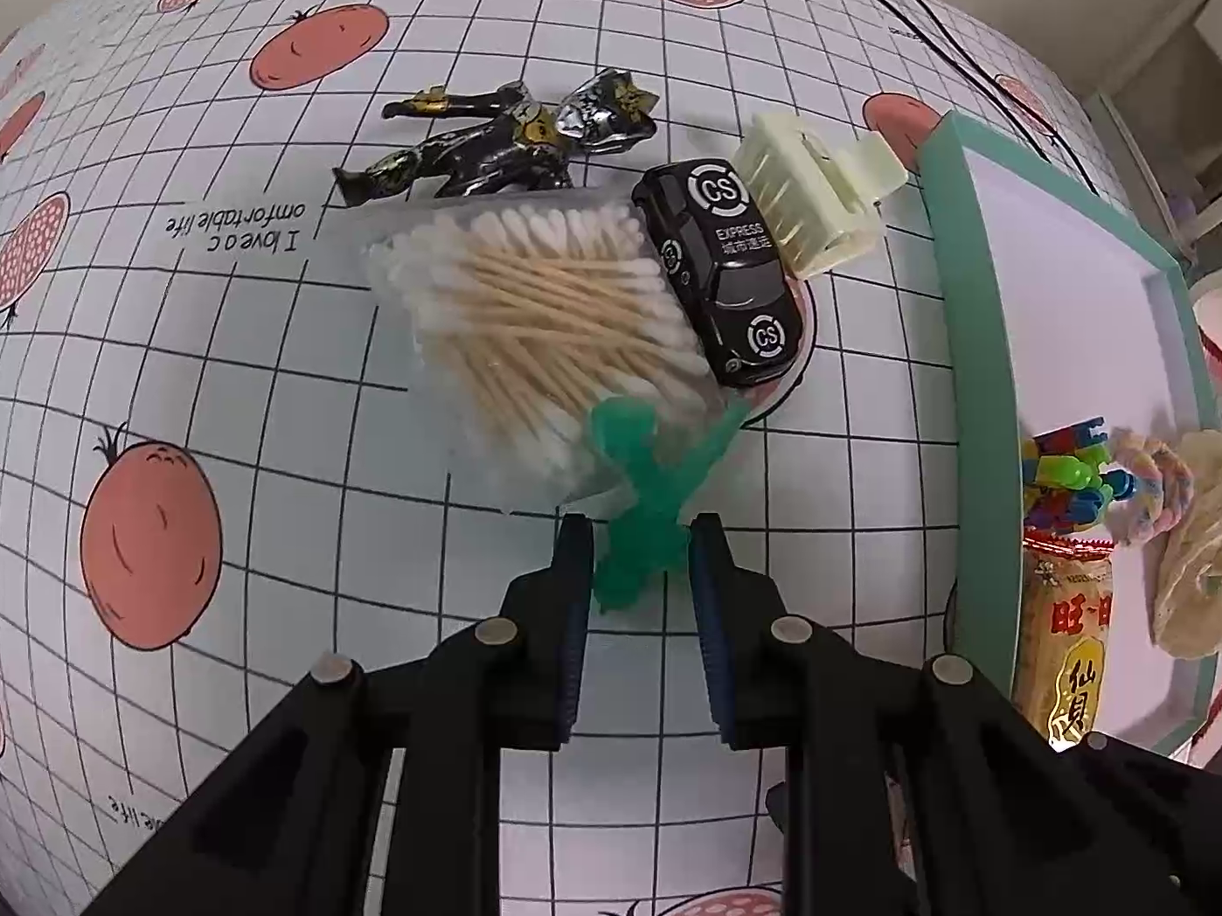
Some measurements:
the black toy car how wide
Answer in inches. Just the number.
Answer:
1.2
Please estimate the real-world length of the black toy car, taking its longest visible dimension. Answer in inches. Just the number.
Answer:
2.6
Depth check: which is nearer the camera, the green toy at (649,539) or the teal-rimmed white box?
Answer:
green toy
